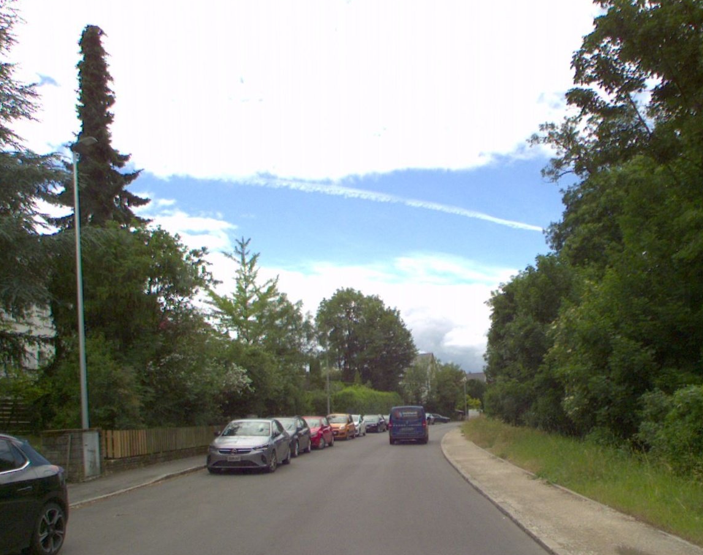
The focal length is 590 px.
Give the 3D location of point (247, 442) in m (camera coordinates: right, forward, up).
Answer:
(-2.70, 15.09, -4.21)

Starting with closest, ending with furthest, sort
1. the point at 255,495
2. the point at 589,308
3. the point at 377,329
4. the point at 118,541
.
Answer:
the point at 118,541, the point at 255,495, the point at 589,308, the point at 377,329

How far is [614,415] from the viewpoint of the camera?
49.1 feet

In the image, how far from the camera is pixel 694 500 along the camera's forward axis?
6975 millimetres

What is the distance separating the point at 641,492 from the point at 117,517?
7737 millimetres

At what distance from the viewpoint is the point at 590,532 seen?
6430 mm

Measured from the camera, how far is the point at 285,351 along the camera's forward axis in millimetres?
37808

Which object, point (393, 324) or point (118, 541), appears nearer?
point (118, 541)

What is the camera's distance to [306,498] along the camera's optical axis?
10.5 metres

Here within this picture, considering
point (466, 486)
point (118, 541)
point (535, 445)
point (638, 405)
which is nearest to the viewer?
point (118, 541)

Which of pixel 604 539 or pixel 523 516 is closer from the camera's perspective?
pixel 604 539

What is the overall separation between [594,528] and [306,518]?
4035 millimetres

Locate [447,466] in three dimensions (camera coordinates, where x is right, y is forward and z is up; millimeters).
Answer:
(2723, 16052, -5236)

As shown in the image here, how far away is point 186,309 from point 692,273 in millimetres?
15711

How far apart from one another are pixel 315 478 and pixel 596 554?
922cm

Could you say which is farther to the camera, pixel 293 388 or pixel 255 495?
pixel 293 388

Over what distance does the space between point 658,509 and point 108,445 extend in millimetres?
12929

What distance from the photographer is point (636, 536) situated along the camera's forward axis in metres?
6.12

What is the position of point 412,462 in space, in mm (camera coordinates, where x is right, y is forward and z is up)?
(1858, 17473, -5563)

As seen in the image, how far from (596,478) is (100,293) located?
14739 millimetres

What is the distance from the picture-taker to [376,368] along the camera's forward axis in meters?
72.7

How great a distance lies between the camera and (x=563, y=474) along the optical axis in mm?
10904

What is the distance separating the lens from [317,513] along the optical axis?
8666mm
